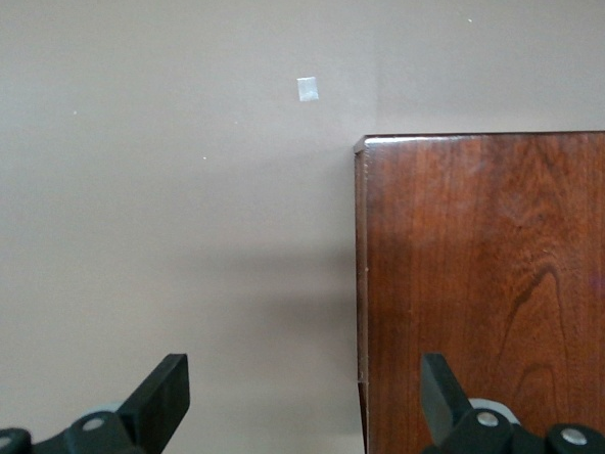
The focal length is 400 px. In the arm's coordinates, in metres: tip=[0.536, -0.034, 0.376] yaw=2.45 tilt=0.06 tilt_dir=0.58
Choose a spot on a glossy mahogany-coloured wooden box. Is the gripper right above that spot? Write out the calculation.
Glossy mahogany-coloured wooden box: at (505, 260)
Spot straight below the gripper: (328, 216)
Error right in the picture ≈ 0.156 m
Error up in the picture ≈ -0.008 m
Picture right, in the arm's axes = (cos(yaw), sin(yaw)) = (cos(2.45), sin(2.45)) = (-0.770, 0.638)
Picture up, in the arm's axes = (-sin(yaw), cos(yaw)) = (-0.638, -0.770)
Move = error right · picture right + error up · picture up = 0.156 · (-0.770, 0.638) + (-0.008) · (-0.638, -0.770) = (-0.115, 0.106) m
Target = tip + move = (0.536, -0.034) + (-0.115, 0.106) = (0.421, 0.072) m
Length of the move = √((-0.115)² + 0.106²) = 0.156 m
Lined up (within 0.02 m)? 0.156 ≥ 0.02, so no
